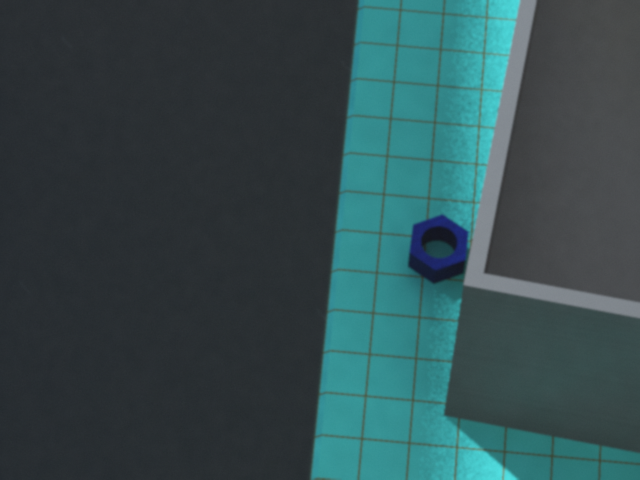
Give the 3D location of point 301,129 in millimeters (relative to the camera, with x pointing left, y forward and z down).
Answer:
(13, 1707, -75)

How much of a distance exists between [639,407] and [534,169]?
0.094 meters

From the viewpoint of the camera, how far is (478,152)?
73.7 centimetres

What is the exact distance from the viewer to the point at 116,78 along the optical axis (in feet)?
5.655

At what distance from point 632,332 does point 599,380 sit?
0.029 meters

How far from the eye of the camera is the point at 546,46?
753 millimetres

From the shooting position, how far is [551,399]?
2.208 feet

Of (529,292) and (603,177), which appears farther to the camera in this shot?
(603,177)

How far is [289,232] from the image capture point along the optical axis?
5.468 feet

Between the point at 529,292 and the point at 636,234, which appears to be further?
the point at 636,234

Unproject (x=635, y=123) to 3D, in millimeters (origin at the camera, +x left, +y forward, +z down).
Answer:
(-93, 740, -34)

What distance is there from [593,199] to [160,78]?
1.021 metres

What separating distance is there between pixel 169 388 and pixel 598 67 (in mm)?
888

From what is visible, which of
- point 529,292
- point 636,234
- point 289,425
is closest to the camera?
point 529,292

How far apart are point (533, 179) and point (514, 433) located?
0.081 m

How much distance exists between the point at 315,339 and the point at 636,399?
0.968 m

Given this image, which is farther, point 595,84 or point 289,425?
point 289,425

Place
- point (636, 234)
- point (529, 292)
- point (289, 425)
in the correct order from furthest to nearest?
point (289, 425), point (636, 234), point (529, 292)

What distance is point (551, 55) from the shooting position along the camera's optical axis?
75.1cm

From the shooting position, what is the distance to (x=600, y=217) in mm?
724

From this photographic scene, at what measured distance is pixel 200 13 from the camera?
1.752 m

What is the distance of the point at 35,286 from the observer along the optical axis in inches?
64.63

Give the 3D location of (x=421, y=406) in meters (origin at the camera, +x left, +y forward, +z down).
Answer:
(-0.028, 0.696, 0.046)
